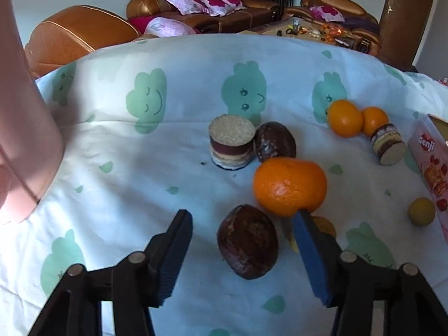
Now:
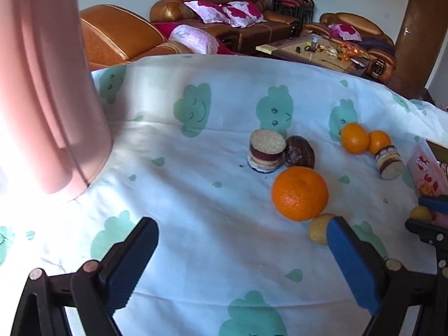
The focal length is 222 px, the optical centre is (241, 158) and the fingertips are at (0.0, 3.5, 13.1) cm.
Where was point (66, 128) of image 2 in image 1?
[2, 141]
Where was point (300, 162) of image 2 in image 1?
[274, 154]
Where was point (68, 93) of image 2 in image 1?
[1, 101]
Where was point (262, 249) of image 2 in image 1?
[229, 275]
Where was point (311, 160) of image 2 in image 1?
[290, 149]
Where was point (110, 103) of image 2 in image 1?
[62, 105]
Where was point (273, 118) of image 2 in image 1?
[243, 101]
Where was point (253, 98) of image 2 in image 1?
[216, 79]
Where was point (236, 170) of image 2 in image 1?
[197, 169]
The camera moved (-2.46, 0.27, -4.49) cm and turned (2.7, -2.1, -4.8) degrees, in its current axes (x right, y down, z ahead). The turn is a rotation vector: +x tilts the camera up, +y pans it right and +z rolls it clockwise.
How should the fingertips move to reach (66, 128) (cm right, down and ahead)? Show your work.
Match in image 1: (2, 141)
Lens distortion: too large to triangulate
Estimated depth ≈ 13.9 cm
Right of the camera ≈ -14.3 cm
Down from the camera ≈ -2.4 cm
From the fingertips = (right, down, depth) − fingertips = (-14.3, -2.4, 13.9) − (0.0, 3.5, 13.1) = (-14.3, -5.9, 0.8) cm
Is that point where the fingertips would close? no
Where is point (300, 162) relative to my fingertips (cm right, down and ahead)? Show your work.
Match in image 1: (274, 154)
Lens distortion: small
Without the rotation = (274, 154) rotated by (-2.7, 2.1, 4.8) degrees = (282, 168)
Parallax in x = 282 − 300 = -18 px
Pixels from centre = 282 − 241 = 41 px
Depth = (focal length × move right − pixels from centre × move ahead) ÷ parallax = (222 × (-2.46) − 41 × (-4.49)) ÷ (-18) = (-546.12 − (-184.09)) ÷ (-18) = -362.03 ÷ (-18) = 20.1 cm
Right of the camera = (x − centre x) × depth ÷ focal length = (300 − 241) × 20.1 ÷ 222 = 5.3 cm
Down from the camera = (y − centre y) × depth ÷ focal length = (162 − 158) × 20.1 ÷ 222 = 0.4 cm
From the fingertips = (right, down, depth) − fingertips = (5.3, 0.4, 20.1) − (0.0, 3.5, 13.1) = (5.3, -3.1, 7.0) cm
Is that point where the fingertips would close? no
